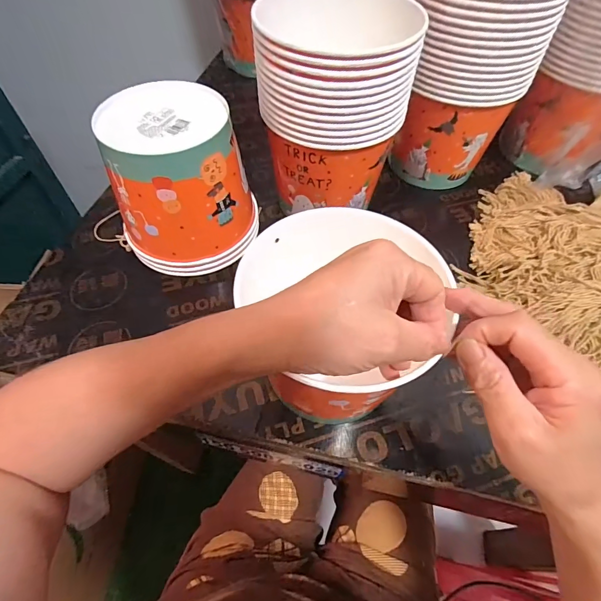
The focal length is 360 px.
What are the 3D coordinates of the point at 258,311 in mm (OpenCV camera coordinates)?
(-20, 5, 178)

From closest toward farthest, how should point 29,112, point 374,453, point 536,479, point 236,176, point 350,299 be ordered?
point 350,299
point 536,479
point 374,453
point 236,176
point 29,112

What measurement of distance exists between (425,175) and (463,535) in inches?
37.90

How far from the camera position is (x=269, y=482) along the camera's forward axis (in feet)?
1.67

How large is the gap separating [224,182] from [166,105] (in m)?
0.11

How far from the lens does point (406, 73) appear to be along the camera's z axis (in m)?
0.36

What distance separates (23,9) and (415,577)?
1613 millimetres

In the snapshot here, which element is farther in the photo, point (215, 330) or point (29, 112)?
point (29, 112)

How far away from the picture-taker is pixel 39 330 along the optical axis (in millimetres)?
401

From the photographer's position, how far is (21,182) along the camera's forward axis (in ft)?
3.95

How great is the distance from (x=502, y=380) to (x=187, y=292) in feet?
1.11

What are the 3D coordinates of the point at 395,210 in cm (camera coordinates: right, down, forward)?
(13.7, -12.9, 52.4)

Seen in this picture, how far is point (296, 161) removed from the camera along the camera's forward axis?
1.335 feet

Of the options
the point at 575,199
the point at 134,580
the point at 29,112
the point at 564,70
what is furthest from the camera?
the point at 29,112

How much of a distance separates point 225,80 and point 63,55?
2.651 ft

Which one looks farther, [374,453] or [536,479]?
[374,453]

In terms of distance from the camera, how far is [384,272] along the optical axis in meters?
0.18

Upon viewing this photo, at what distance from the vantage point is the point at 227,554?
17.54 inches

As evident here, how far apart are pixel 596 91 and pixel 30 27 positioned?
144.1 cm

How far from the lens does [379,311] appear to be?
0.591ft

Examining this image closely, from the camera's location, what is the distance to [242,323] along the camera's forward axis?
0.18 metres

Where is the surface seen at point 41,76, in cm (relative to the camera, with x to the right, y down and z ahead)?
(-83.2, -71.8, 116.8)
